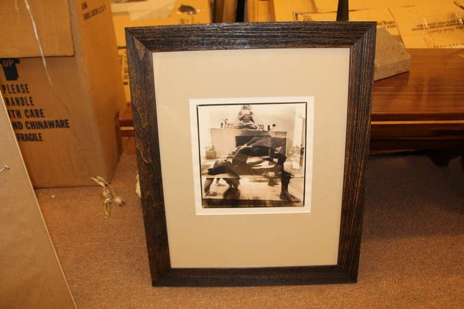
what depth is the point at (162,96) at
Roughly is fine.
~137cm.
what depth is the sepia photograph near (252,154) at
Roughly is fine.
~141cm.
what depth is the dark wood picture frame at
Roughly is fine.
~133cm.
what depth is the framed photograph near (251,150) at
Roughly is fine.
~141cm.
